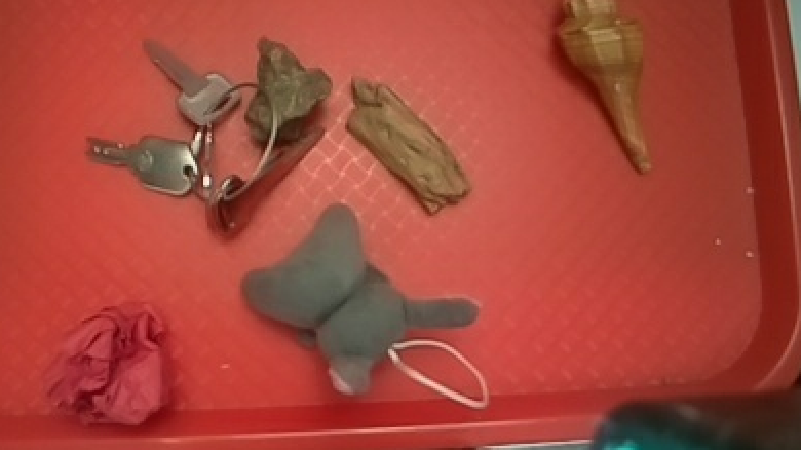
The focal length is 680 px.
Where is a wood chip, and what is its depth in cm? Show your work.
Position in the image: (405, 146)
Edges: (351, 89), (458, 200)
Apparent size = sqrt((458 - 351)^2 + (200 - 89)^2) = 154 px
Physical size ≈ 6.4 cm
Distance from the camera = focal length * physical size / apparent size = 680 * 6.4 / 154 = 28.3 cm
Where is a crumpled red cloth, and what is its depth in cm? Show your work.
Position in the image: (111, 362)
Edges: (106, 309), (106, 424)
Apparent size = 424 - 309 = 115 px
Physical size ≈ 4.5 cm
Distance from the camera = focal length * physical size / apparent size = 680 * 4.5 / 115 = 26.6 cm
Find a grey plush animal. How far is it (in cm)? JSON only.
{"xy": [339, 296], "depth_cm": 25.7}
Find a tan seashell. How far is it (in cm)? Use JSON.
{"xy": [608, 58], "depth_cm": 27.1}
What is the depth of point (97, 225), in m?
0.28
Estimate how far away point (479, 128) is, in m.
0.29
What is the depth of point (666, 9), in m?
0.30
